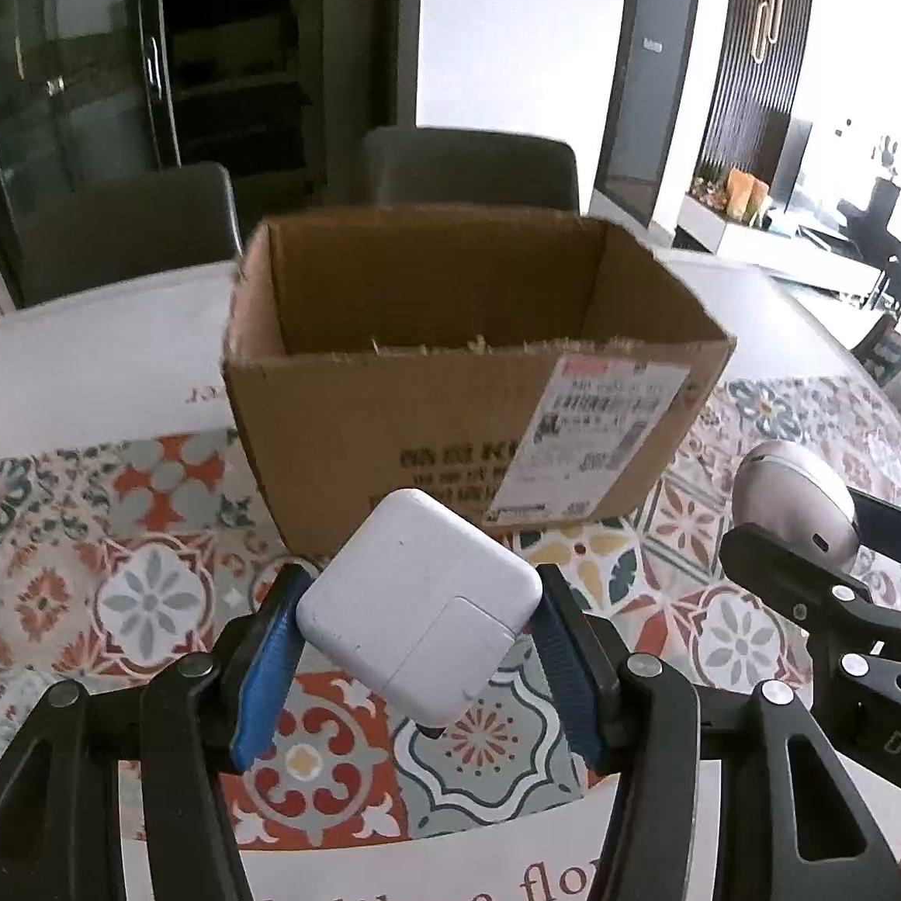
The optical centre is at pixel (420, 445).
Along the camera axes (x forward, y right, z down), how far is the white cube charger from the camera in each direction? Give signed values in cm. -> (9.8, 0.1, 3.2)
